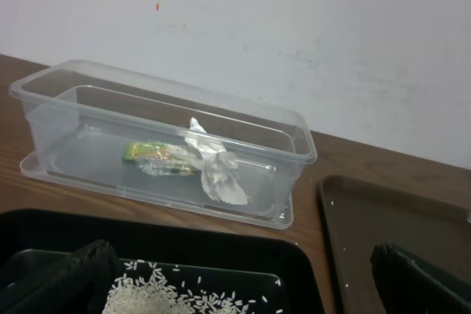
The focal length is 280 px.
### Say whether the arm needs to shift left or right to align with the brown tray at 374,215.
right

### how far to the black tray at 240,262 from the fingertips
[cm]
19.4

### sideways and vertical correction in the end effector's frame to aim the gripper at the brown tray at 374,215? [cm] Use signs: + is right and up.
[19.2, -18.5]

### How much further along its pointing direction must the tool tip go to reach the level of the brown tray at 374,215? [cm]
26.3

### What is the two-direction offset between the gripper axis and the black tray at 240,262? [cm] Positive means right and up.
[-0.3, -14.2]

